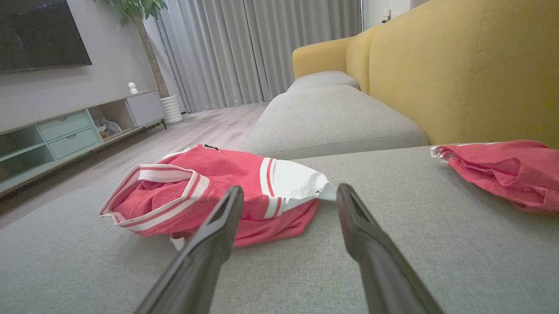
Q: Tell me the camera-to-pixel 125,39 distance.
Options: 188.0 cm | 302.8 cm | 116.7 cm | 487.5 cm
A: 302.8 cm
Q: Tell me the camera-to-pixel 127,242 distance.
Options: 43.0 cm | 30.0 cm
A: 30.0 cm
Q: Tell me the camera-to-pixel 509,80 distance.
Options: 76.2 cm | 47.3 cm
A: 47.3 cm
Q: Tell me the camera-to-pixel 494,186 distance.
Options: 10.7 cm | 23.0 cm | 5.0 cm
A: 23.0 cm
